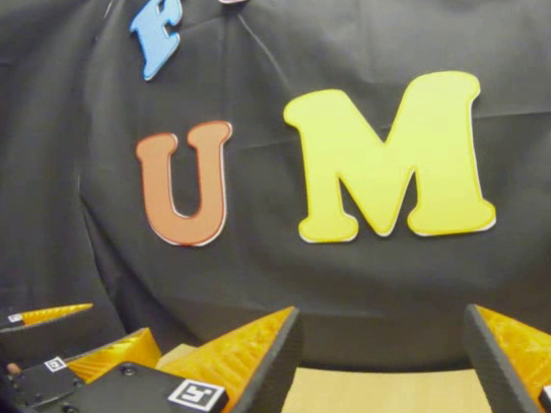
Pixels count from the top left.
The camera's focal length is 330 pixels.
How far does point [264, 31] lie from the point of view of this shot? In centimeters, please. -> 63.6cm
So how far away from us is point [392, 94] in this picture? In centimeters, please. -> 51.8cm
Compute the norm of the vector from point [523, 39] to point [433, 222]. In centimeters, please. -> 42.6cm
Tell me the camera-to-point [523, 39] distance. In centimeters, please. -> 38.7cm
